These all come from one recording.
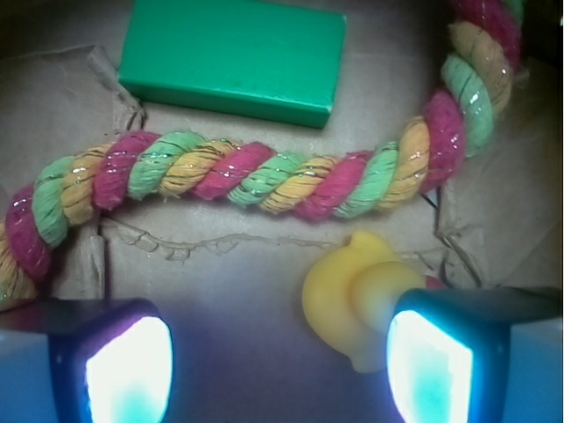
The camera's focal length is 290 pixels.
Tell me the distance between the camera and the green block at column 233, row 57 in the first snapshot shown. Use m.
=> The green block at column 233, row 57 in the first snapshot shown sits 0.080m from the camera.
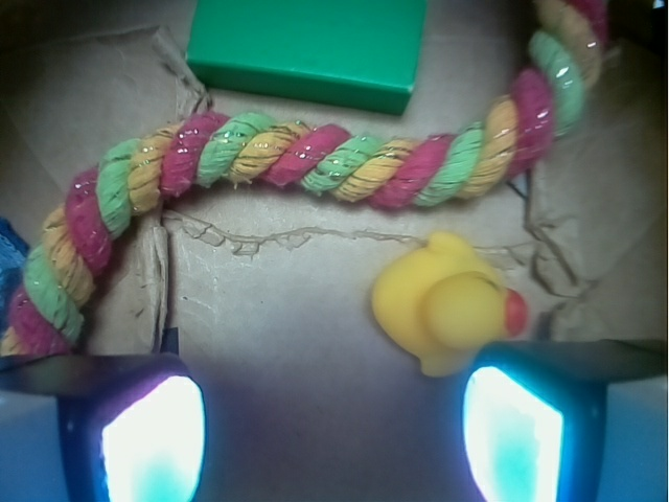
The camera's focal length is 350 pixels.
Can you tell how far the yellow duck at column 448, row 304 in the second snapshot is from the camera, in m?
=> From the lens, the yellow duck at column 448, row 304 in the second snapshot is about 0.077m away.
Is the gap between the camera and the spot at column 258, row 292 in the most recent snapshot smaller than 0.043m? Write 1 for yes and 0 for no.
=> 0
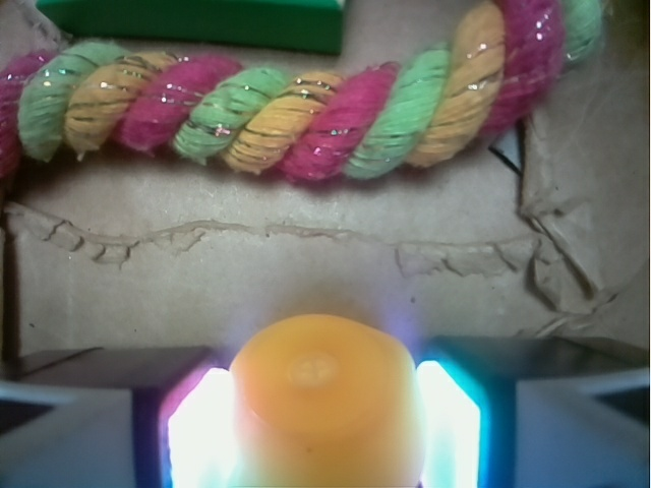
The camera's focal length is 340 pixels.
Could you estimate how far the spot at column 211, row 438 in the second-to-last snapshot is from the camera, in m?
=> The picture puts the spot at column 211, row 438 in the second-to-last snapshot at a depth of 0.096m.
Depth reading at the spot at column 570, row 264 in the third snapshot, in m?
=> The range from the camera to the spot at column 570, row 264 in the third snapshot is 0.060m.
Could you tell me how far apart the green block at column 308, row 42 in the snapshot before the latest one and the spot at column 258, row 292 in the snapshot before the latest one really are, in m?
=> The direct distance between the green block at column 308, row 42 in the snapshot before the latest one and the spot at column 258, row 292 in the snapshot before the latest one works out to 0.069m.
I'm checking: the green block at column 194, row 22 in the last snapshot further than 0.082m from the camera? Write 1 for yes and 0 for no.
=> 0
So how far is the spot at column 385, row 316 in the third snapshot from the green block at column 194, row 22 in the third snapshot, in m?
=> A string stretched from the spot at column 385, row 316 in the third snapshot to the green block at column 194, row 22 in the third snapshot would measure 0.067m.
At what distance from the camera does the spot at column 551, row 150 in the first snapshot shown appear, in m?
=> Looking through the camera, the spot at column 551, row 150 in the first snapshot shown is about 0.086m away.
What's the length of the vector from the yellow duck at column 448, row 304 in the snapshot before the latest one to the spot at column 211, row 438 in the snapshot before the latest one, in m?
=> The straight-line distance between the yellow duck at column 448, row 304 in the snapshot before the latest one and the spot at column 211, row 438 in the snapshot before the latest one is 0.075m.
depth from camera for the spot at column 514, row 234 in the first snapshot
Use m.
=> By my estimate, the spot at column 514, row 234 in the first snapshot is 0.086m from the camera.
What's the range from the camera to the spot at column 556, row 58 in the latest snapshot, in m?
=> Seen from the camera, the spot at column 556, row 58 in the latest snapshot lies at a depth of 0.044m.
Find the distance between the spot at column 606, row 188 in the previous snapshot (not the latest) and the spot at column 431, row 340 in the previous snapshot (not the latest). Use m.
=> The estimated distance from the spot at column 431, row 340 in the previous snapshot (not the latest) to the spot at column 606, row 188 in the previous snapshot (not the latest) is 0.070m.
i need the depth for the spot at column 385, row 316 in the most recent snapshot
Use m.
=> From the lens, the spot at column 385, row 316 in the most recent snapshot is about 0.062m away.
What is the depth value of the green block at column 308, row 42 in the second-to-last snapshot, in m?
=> By my estimate, the green block at column 308, row 42 in the second-to-last snapshot is 0.089m from the camera.
